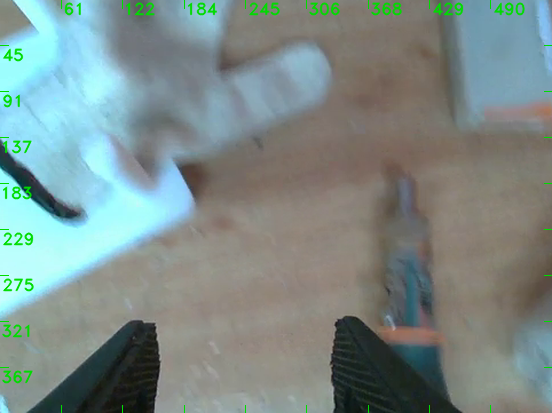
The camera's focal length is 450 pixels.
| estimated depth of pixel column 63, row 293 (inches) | 8 |
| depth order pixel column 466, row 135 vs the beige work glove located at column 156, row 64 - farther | pixel column 466, row 135 |
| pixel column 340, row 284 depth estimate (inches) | 9 |
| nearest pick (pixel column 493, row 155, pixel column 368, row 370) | pixel column 368, row 370 |
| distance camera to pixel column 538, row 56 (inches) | 9 |
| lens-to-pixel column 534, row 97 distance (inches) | 9 |
